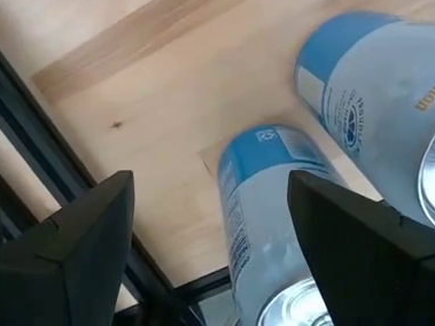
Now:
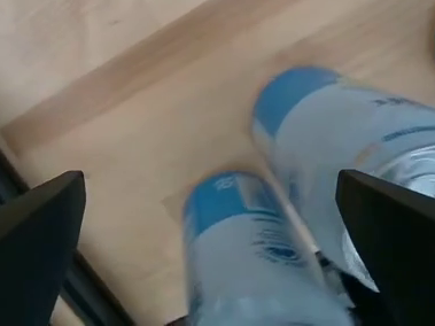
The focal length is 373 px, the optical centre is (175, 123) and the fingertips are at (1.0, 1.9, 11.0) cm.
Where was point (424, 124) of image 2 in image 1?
out of view
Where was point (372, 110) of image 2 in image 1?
out of view
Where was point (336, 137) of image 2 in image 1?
[408, 71]
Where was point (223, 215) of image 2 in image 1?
[266, 164]
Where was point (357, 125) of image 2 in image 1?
[434, 56]
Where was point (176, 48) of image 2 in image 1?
out of view
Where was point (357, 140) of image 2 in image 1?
out of view
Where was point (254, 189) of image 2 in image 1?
[296, 141]
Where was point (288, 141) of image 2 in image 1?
[345, 83]
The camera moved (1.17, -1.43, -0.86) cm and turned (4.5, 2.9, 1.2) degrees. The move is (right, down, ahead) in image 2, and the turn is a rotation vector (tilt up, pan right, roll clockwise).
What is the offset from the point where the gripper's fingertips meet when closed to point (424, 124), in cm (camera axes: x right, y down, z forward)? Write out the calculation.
Match in image 1: out of view, so can't triangulate
Depth by eye ~ 12.0 cm
Right of the camera = (x - centre x) * depth / focal length = (424 - 175) * 12.0 / 373 = 8.0 cm
Down from the camera = (y - centre y) * depth / focal length = (124 - 123) * 12.0 / 373 = 0.0 cm
Offset = (right, down, depth) - fingertips = (8.0, 0.0, 12.0) - (1.0, 1.9, 11.0) = (7.0, -1.9, 1.0) cm
Would the fingertips close on that exact spot? no
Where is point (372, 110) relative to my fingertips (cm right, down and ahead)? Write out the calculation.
Match in image 1: out of view, so can't triangulate
Depth by eye ~ 13.4 cm
Right of the camera = (x - centre x) * depth / focal length = (372 - 175) * 13.4 / 373 = 7.1 cm
Down from the camera = (y - centre y) * depth / focal length = (110 - 123) * 13.4 / 373 = -0.5 cm
Offset = (right, down, depth) - fingertips = (7.1, -0.5, 13.4) - (1.0, 1.9, 11.0) = (6.1, -2.4, 2.4) cm
Would the fingertips close on that exact spot? no
